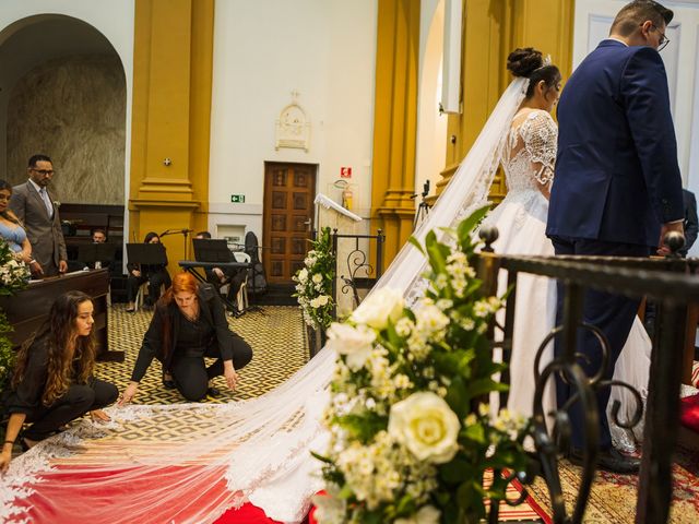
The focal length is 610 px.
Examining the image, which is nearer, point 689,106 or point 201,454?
point 201,454

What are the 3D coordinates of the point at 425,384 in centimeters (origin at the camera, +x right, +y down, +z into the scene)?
(15, 24, 118)

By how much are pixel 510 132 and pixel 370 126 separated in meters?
8.41

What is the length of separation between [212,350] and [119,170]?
10.1 m

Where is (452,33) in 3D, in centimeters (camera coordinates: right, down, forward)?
(106, -235, 623)

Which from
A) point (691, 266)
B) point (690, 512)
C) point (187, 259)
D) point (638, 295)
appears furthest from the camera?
point (187, 259)

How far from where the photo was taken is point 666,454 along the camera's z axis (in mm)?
948

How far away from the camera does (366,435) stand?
46.2 inches

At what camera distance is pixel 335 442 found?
121 cm

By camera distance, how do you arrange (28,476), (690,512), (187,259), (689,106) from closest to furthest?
(690,512) → (28,476) → (689,106) → (187,259)

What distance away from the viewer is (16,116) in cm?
1287

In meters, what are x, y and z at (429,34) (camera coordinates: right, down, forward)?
(1.30, -3.68, 9.79)

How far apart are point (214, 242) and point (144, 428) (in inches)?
188

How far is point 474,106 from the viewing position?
19.5ft

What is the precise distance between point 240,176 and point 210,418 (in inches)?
302

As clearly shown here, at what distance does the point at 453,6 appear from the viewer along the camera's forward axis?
6246 millimetres

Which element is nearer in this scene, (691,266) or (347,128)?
(691,266)

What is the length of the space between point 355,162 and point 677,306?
10.4 m

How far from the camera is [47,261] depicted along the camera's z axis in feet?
16.8

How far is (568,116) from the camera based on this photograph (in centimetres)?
251

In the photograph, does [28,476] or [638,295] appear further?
[28,476]

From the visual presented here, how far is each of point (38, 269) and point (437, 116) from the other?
7290 mm

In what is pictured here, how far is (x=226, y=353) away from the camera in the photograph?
420 cm
